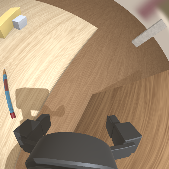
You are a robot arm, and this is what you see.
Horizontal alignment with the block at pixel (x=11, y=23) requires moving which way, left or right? left
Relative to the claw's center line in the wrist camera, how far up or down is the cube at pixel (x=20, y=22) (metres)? 0.22 meters up
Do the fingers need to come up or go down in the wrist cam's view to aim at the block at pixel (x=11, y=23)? up
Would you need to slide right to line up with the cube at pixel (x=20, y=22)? nope
